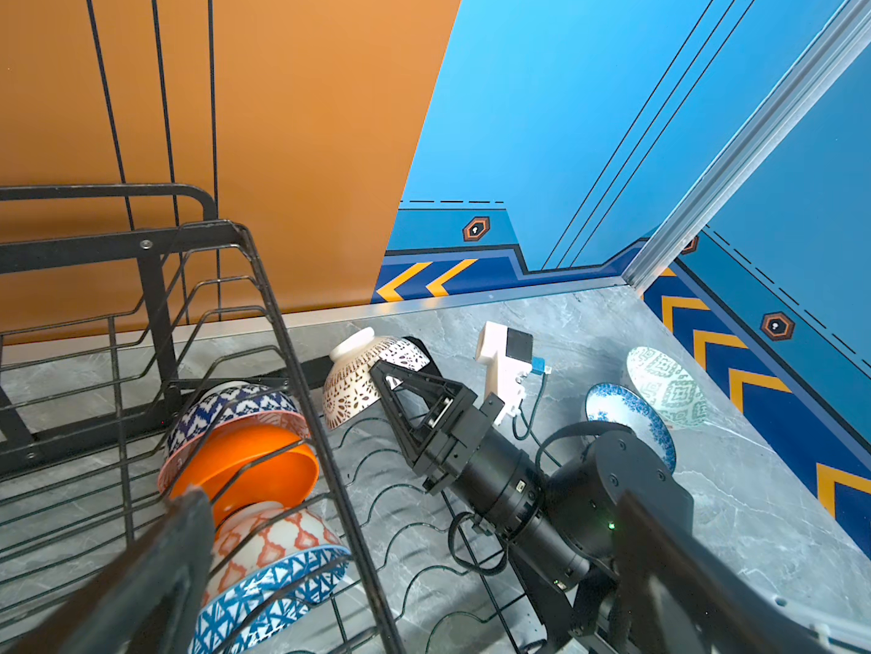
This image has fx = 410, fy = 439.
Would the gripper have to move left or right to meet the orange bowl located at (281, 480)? Left.
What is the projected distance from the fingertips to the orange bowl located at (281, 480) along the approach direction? 17 centimeters.
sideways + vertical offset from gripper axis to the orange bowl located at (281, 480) Left: 11 centimeters, then down: 20 centimeters.
